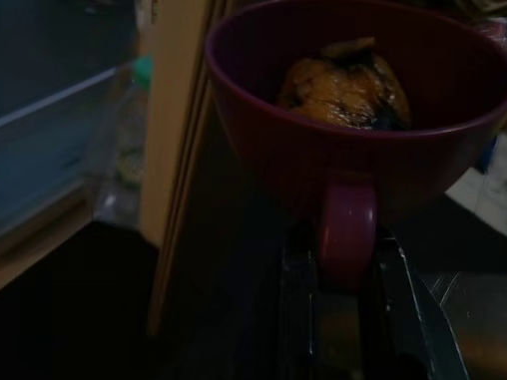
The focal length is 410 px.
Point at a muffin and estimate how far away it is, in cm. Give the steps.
Pixel: (342, 85)
Edges: (283, 83), (399, 83)
Span in the image = 399 - 283 = 116 px
True span ~ 4.3 cm
Distance = focal length * true span / span in the image = 410 * 4.3 / 116 = 15.2 cm
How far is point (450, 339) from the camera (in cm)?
7.1
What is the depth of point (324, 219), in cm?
8.5
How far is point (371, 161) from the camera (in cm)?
8.8
